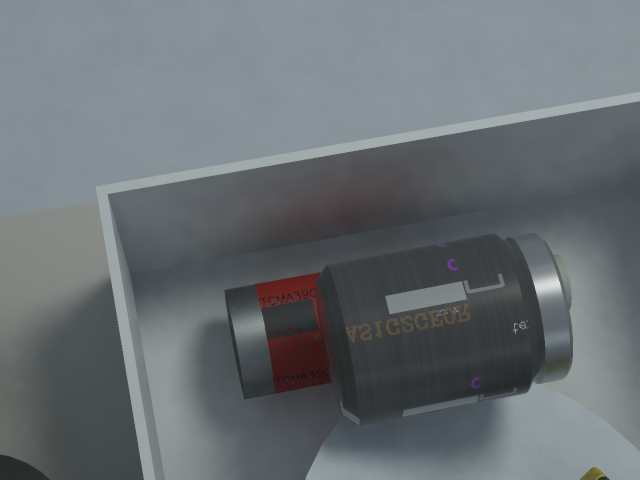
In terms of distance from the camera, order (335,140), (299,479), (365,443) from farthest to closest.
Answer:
(335,140), (299,479), (365,443)

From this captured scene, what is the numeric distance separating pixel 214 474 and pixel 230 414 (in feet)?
0.105

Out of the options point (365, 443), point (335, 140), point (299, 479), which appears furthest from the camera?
point (335, 140)

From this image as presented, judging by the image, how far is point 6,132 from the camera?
1758 mm

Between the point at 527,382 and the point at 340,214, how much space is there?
15.8 cm

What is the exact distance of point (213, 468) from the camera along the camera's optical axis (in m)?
0.690

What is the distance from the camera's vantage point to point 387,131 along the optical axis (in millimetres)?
1783

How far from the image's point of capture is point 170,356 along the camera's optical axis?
70.8 cm

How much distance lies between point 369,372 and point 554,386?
0.177m

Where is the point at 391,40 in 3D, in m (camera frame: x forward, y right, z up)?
(1.828, 0.097, 0.270)

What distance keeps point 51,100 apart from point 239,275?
111.4 cm

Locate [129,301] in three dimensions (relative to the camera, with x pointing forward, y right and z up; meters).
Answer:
(0.643, -0.091, -0.029)

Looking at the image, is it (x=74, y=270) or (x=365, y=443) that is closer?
(x=365, y=443)

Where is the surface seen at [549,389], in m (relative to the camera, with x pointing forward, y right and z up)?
(0.681, 0.116, -0.075)

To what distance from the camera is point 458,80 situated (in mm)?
1813

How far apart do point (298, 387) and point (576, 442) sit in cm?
14.2

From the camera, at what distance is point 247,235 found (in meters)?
0.703

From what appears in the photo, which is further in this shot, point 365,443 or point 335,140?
point 335,140

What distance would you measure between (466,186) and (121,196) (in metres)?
0.187

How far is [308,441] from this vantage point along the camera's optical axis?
0.696 meters

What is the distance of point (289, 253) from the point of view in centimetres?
73.1

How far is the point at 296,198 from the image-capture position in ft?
2.189

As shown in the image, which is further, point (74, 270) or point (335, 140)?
point (335, 140)
